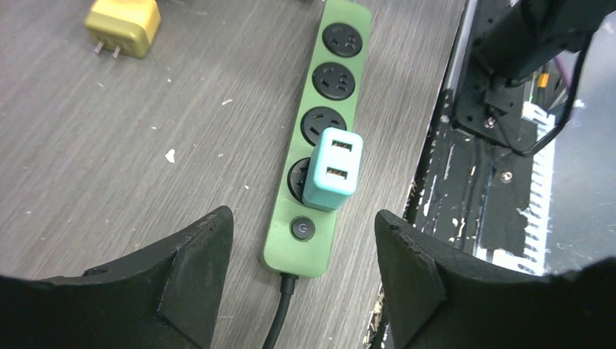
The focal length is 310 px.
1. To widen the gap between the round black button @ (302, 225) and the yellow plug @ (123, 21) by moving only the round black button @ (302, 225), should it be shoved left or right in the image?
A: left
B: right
B
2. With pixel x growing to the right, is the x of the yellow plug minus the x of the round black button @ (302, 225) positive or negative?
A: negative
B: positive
A
